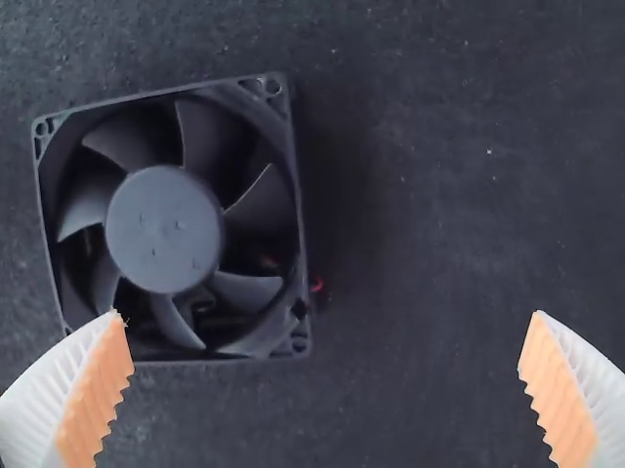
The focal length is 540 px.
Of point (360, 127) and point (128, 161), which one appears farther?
point (360, 127)

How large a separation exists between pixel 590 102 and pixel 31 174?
23.1 centimetres

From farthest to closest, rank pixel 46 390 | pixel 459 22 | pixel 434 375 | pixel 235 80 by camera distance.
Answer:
1. pixel 434 375
2. pixel 459 22
3. pixel 235 80
4. pixel 46 390

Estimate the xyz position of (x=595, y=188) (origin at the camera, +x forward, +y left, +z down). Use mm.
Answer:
(190, -111, -23)

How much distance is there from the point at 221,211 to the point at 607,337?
0.17m

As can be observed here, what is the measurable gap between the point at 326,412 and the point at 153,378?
7.5cm

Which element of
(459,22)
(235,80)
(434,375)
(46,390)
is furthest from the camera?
(434,375)

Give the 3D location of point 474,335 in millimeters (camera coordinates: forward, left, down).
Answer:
(206, -62, 36)

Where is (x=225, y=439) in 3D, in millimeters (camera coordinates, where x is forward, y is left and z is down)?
(223, 42, 86)

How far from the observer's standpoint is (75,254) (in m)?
0.17

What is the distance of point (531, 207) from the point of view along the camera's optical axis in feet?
0.63

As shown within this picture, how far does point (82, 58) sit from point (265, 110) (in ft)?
0.29

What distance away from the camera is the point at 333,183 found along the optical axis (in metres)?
0.19

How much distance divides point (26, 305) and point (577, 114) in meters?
0.25

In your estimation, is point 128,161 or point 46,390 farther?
point 128,161

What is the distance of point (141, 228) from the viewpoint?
0.17 metres

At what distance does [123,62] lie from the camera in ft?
0.60

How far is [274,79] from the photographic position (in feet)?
0.51

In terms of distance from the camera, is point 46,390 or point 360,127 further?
point 360,127

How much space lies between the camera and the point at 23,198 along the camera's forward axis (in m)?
0.20

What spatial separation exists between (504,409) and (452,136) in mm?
120

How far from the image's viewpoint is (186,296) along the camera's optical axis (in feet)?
0.57

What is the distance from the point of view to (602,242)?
19.5cm
